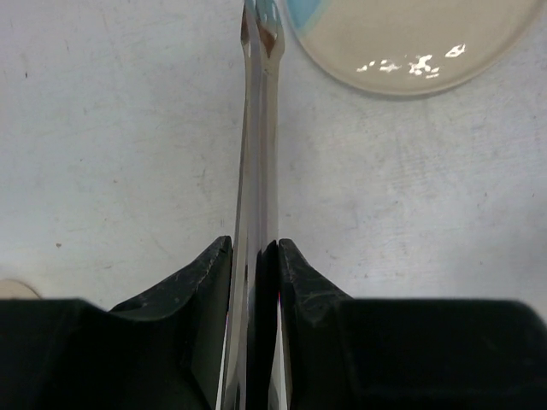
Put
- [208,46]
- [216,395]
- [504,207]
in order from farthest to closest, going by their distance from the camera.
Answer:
[208,46], [504,207], [216,395]

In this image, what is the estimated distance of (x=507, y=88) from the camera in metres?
0.266

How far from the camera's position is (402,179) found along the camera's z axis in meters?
0.291

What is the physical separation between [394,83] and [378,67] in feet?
0.064

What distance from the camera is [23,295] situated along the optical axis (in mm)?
395

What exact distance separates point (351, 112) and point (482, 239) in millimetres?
155

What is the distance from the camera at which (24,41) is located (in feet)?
1.192

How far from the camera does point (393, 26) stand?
0.274m

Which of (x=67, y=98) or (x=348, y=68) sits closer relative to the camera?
(x=348, y=68)

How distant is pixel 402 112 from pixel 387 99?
0.017 metres

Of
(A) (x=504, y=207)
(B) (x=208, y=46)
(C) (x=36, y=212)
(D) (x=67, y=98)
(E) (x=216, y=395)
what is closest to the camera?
(E) (x=216, y=395)

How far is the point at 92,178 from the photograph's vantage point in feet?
1.184

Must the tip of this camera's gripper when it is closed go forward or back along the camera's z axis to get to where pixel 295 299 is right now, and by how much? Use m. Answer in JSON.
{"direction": "back", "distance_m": 0.069}

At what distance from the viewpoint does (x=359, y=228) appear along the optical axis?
0.996ft

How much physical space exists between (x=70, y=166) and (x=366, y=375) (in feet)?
1.342

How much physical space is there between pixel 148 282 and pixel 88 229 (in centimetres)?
9.0

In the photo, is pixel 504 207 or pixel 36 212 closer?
pixel 504 207

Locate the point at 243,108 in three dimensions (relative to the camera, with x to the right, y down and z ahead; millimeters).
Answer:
(-23, -94, 316)

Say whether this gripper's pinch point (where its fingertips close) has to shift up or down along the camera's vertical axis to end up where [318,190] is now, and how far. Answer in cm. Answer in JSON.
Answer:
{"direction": "up", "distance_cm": 3.3}

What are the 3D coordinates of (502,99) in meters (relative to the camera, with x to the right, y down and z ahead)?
(0.190, -0.088, 0.268)

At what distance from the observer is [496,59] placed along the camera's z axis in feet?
0.836

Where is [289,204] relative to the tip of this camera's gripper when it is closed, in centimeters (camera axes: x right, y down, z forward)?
(2.6, -2.0, 16.7)

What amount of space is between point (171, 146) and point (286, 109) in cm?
12.1

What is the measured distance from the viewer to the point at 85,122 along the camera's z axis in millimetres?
356

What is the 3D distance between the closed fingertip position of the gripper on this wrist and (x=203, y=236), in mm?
198

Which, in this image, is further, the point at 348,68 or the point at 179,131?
the point at 179,131

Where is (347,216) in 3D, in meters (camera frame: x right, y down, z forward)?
(0.073, 0.008, 0.305)
